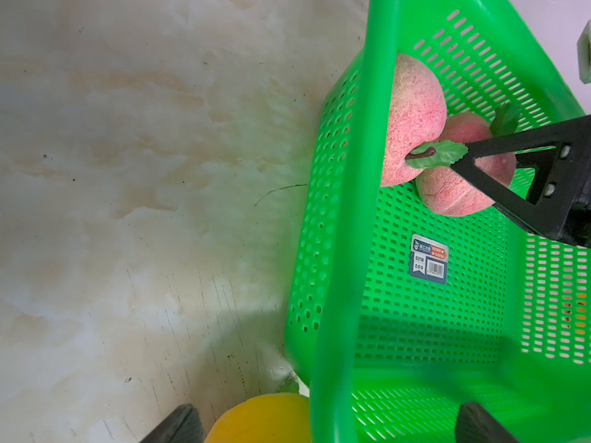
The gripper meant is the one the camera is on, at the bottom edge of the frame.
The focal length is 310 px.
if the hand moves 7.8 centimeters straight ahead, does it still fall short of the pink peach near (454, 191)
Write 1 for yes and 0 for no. 1
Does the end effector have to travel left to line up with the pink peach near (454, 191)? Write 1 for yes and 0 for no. 0
